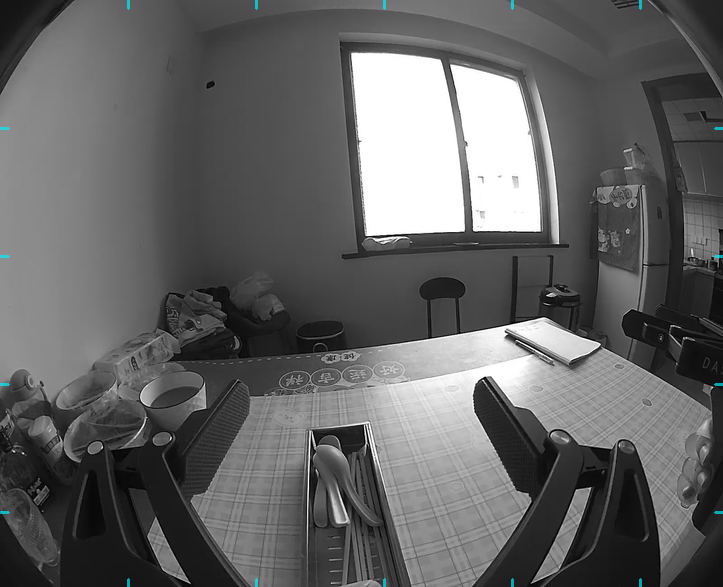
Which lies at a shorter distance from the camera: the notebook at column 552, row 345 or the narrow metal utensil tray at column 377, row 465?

The closer one is the narrow metal utensil tray.

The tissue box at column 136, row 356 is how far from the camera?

The camera is 57.1 cm from the tissue box at column 136, row 356.

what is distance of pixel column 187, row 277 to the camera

The depth is 115.0 cm.

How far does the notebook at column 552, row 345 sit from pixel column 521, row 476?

The distance is about 70.1 cm.

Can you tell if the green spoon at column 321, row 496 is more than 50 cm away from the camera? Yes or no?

No

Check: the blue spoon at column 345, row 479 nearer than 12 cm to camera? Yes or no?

No

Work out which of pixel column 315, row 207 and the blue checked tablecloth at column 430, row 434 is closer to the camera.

That would be the blue checked tablecloth at column 430, row 434.

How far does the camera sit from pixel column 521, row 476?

Somewhere near 6.1 cm.

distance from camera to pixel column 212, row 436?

About 7.4 cm.

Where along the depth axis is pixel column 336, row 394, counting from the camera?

Somewhere near 54.1 cm.

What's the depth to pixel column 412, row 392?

Estimated at 52.4 cm.

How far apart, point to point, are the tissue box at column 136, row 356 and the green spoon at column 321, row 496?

~64.6 cm

